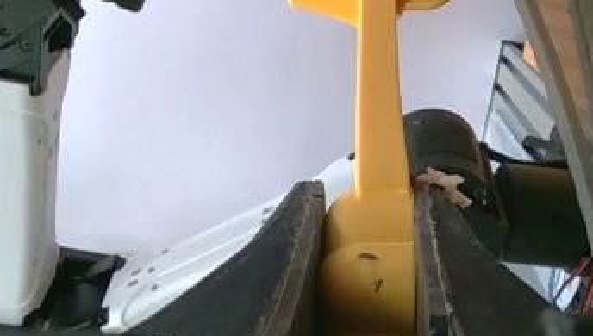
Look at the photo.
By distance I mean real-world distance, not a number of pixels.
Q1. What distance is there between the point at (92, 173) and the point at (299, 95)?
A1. 23.4 cm.

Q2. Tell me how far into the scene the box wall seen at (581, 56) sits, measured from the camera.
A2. 34.0 cm.

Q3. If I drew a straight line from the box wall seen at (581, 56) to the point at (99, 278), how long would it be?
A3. 35.0 cm.

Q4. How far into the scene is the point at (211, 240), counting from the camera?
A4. 48.0 cm.

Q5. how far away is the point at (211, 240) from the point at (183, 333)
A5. 40.1 cm.

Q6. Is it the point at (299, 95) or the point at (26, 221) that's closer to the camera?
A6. The point at (26, 221).

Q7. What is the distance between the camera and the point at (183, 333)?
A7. 8.2 cm.

